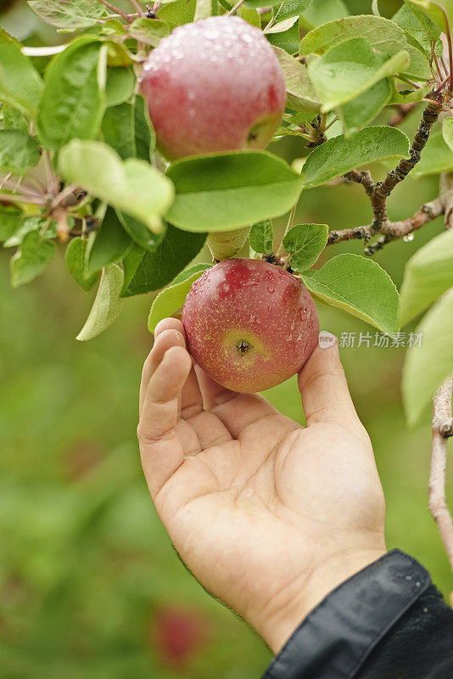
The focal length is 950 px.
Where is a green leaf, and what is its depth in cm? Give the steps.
Position in the image: (232, 190)
Opposite edges: (176, 197), (299, 182)
Size in the image = √((299 − 176)² + (197 − 182)²) = 124 px
Real size ≈ 5.6 cm
Depth = focal length × real size ÷ size in the image = 950 × 5.6 ÷ 124 = 42.9 cm
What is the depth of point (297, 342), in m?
0.573
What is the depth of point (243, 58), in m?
0.433
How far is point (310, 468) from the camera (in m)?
0.598
